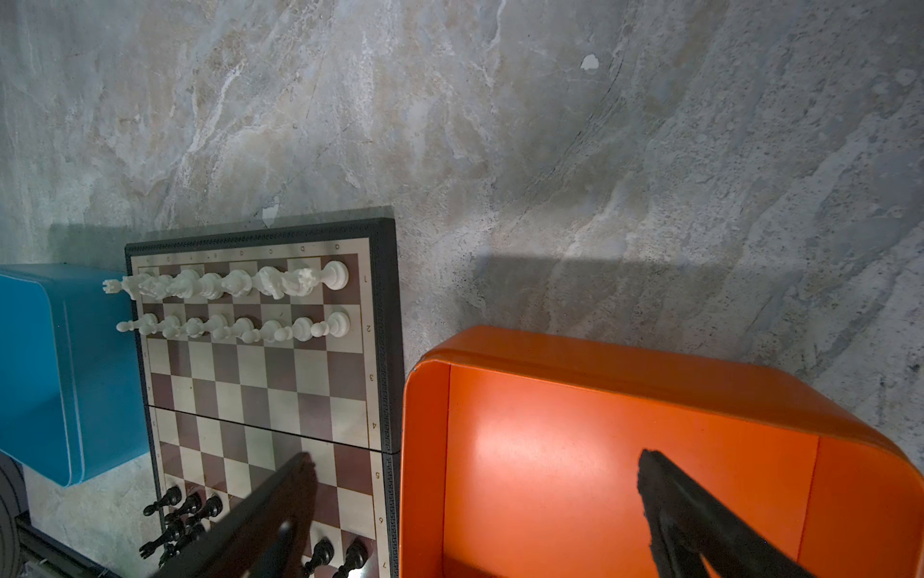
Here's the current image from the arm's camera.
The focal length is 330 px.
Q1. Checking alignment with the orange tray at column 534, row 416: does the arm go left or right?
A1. Right

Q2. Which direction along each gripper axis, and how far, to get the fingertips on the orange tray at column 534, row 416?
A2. Right 3.7 cm, then down 6.3 cm, then forward 7.6 cm

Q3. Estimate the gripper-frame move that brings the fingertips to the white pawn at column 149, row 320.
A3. Left 28.8 cm, then down 7.0 cm, then forward 18.7 cm

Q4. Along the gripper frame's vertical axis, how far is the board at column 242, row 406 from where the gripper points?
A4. Down 11.4 cm

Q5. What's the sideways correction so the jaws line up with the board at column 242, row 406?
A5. Left 18.7 cm

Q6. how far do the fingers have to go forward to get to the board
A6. Approx. 13.5 cm

